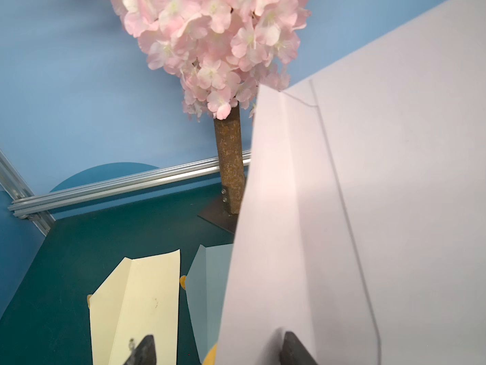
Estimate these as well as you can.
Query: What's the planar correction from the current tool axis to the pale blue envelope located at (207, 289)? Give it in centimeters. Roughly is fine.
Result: Aligning the claw with the pale blue envelope located at (207, 289) in the gripper frame takes 2 cm to the left and 23 cm down.
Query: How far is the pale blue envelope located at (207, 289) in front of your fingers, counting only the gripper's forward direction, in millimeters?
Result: The pale blue envelope located at (207, 289) is 250 mm ahead.
